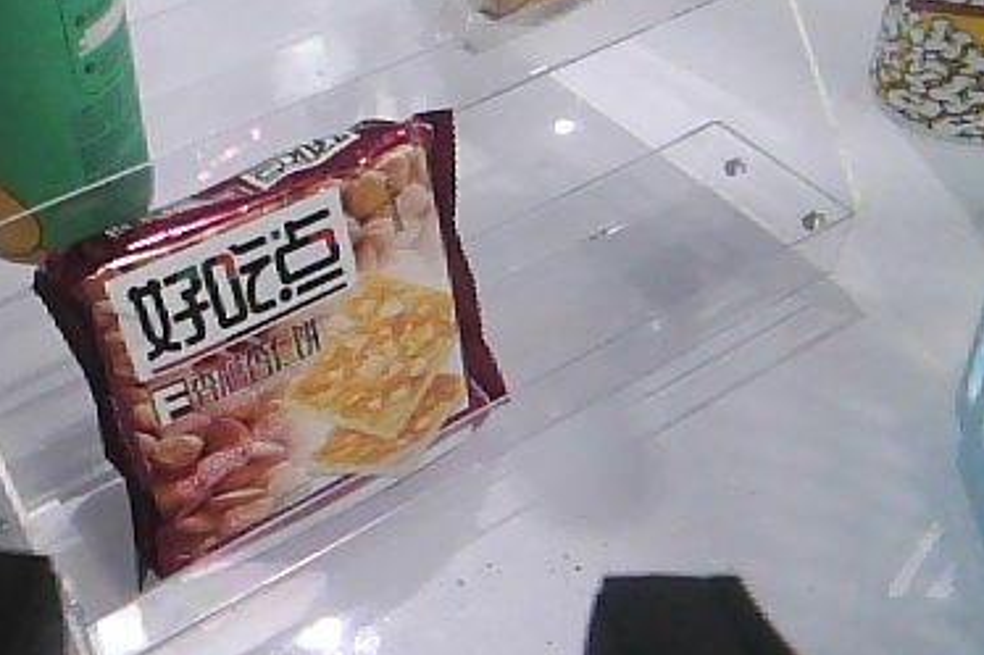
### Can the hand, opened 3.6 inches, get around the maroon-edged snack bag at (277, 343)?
no

